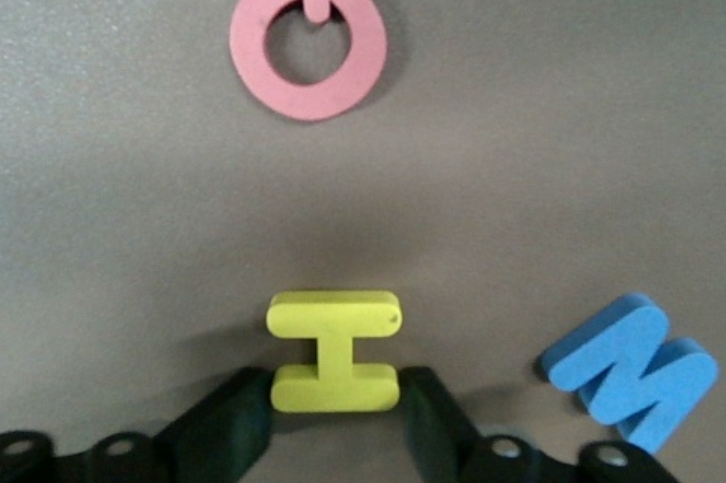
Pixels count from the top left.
Input: Looking at the blue foam letter at (637, 384), how wide is it? Measure in centimeters.
Output: 3.6 cm
Input: Along the viewing direction, how far away is the blue foam letter at (637, 384)? Measure in centimeters.
Output: 14.4 cm
